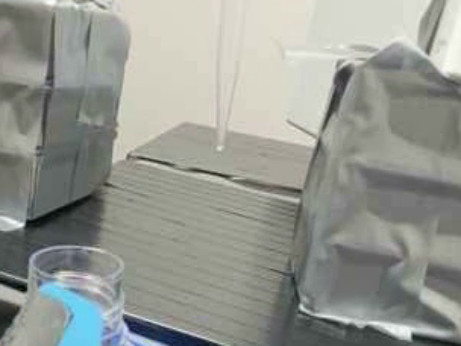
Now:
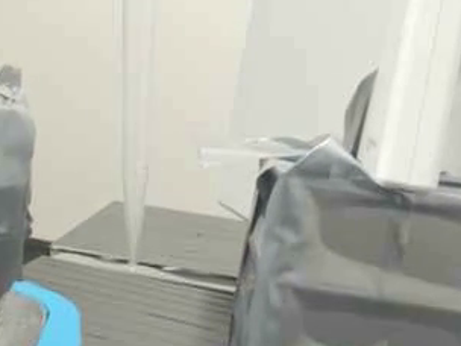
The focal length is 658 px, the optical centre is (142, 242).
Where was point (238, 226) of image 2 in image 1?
[300, 149]
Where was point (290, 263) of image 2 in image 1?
[359, 145]
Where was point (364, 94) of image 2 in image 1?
[439, 5]
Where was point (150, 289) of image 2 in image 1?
[221, 192]
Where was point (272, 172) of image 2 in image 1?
[348, 68]
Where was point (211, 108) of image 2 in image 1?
[280, 38]
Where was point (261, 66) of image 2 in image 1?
out of view
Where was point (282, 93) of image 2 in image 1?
[359, 12]
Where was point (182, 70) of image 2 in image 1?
out of view
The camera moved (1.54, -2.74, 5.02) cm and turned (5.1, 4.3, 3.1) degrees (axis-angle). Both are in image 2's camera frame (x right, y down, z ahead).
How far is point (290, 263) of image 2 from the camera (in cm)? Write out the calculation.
Same point in image 1: (359, 145)
Lens distortion: small
Without the rotation = (359, 145) rotated by (-5.1, -4.3, -3.1) degrees = (300, 196)
Shift in y = 196 - 263 = -67 px
Pixels from centre = 196 - 242 = -46 px
Depth = (focal length * move down - pixels from centre * move ahead) / shift = (658 * (-2.74) - (-46) * 5.02) / (-67) = (-1802.92 - (-230.92)) / (-67) = -1572 / (-67) = 23.5 cm
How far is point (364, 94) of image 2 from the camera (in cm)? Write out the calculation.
Same point in image 1: (439, 5)
Lens distortion: too large to triangulate
Estimated depth ~ 28.1 cm
